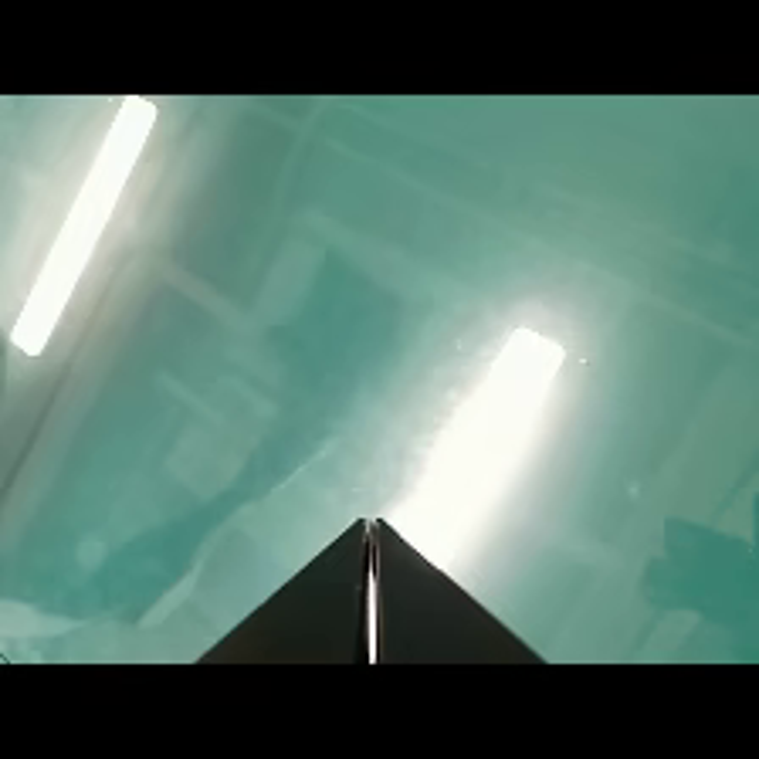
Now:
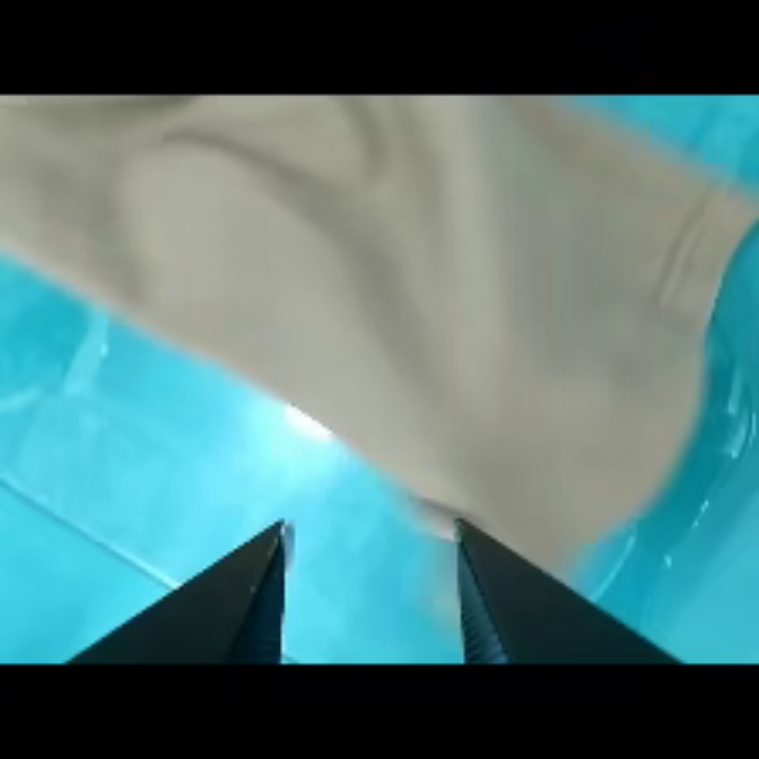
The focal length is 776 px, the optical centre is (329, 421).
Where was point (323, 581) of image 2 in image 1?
out of view
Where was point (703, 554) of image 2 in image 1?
out of view
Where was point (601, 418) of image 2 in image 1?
out of view
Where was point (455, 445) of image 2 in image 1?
out of view
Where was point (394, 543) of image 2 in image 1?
out of view
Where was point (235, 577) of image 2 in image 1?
on the gripper
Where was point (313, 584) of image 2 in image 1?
out of view
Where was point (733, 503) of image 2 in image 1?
out of view
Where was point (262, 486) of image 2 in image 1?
out of view
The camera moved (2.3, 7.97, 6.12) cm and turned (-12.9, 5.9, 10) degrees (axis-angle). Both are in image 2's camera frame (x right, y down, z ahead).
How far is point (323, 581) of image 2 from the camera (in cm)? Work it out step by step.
Same point in image 1: out of view, so can't triangulate
Depth ≈ 41.5 cm
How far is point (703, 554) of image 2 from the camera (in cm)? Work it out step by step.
Same point in image 1: out of view, so can't triangulate
Depth ≈ 34.1 cm
